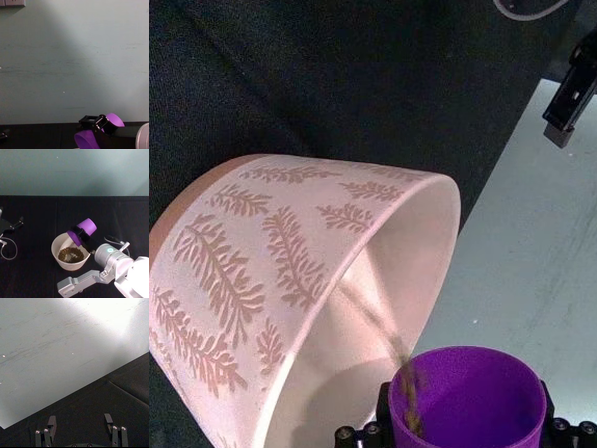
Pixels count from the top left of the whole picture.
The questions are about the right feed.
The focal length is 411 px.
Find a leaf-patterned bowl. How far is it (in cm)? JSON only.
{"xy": [237, 257], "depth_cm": 11.8}
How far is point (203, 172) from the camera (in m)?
0.149
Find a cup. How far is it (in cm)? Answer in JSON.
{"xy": [466, 412], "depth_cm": 16.5}
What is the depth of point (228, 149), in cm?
15.4
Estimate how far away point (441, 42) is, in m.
0.271
